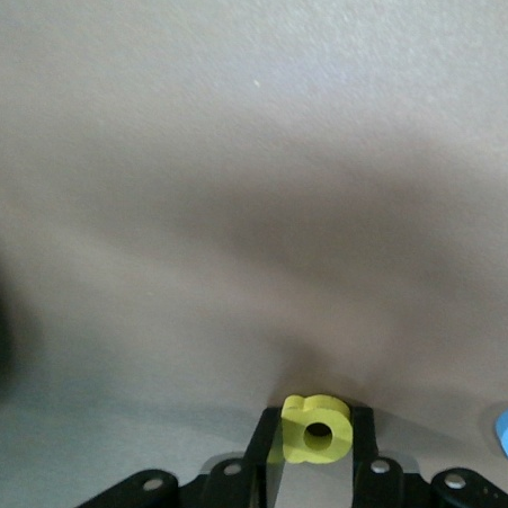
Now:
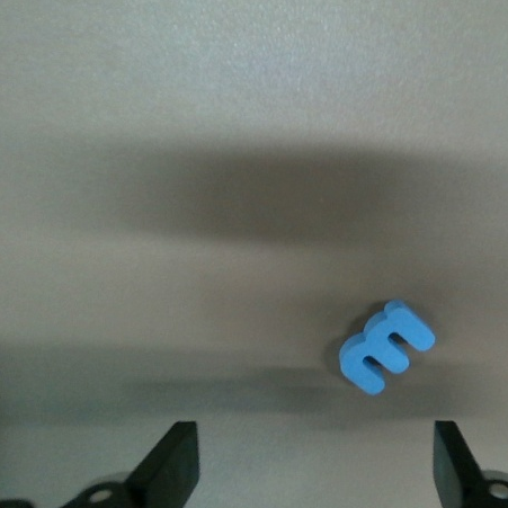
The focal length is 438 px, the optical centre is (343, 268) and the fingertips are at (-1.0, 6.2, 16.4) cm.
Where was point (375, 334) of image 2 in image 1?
out of view
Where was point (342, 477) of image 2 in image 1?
out of view
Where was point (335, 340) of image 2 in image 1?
[500, 402]
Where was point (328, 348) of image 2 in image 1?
[489, 408]
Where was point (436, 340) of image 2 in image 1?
out of view
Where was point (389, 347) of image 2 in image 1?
out of view
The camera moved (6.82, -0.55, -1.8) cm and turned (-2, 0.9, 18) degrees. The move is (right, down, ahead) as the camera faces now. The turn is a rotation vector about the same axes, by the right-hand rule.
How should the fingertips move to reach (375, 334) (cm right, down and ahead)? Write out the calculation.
Same point in image 1: out of view, so can't triangulate
Depth by eye ≈ 16.8 cm
Right of the camera = (x - centre x) * depth / focal length = (375 - 343) * 16.8 / 438 = 1.2 cm
Down from the camera = (y - centre y) * depth / focal length = (334 - 268) * 16.8 / 438 = 2.5 cm
Offset = (right, down, depth) - fingertips = (1.2, 2.5, 16.8) - (-1.0, 6.2, 16.4) = (2.2, -3.7, 0.4) cm
Between the fingers? no
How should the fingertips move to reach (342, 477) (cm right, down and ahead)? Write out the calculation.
Same point in image 1: out of view, so can't triangulate
Depth by eye ≈ 20.1 cm
Right of the camera = (x - centre x) * depth / focal length = (342 - 343) * 20.1 / 438 = 0.0 cm
Down from the camera = (y - centre y) * depth / focal length = (477 - 268) * 20.1 / 438 = 9.6 cm
Offset = (right, down, depth) - fingertips = (0.0, 9.6, 20.1) - (-1.0, 6.2, 16.4) = (1.0, 3.4, 3.7) cm
Between the fingers? no
